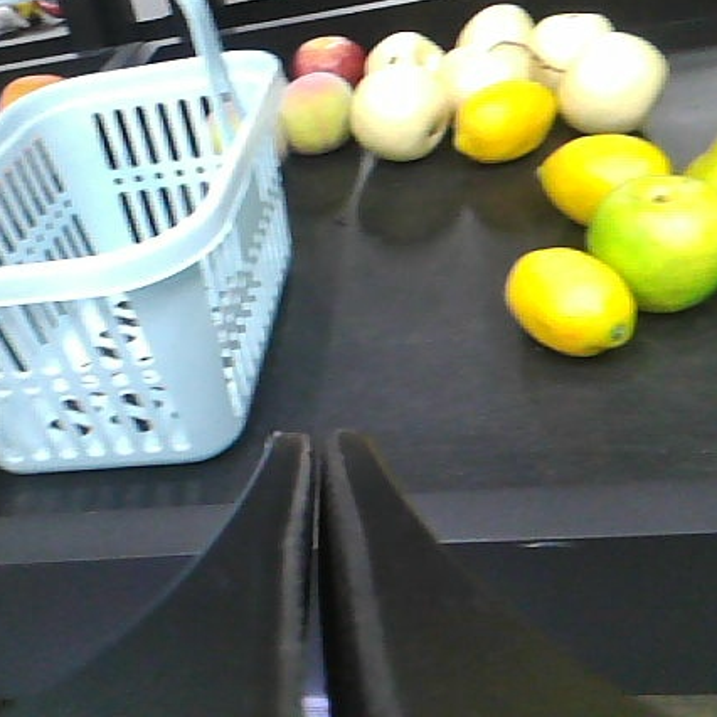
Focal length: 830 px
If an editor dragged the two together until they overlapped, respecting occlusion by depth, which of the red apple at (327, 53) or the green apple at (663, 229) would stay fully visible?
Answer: the green apple
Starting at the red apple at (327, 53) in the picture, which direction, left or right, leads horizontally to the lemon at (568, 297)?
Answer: right
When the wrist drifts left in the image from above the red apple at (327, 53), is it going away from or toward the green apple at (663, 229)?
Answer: away from
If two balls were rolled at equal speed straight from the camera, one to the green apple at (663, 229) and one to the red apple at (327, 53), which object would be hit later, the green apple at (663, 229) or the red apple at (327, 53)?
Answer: the red apple
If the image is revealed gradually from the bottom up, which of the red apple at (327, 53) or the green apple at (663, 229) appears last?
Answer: the red apple
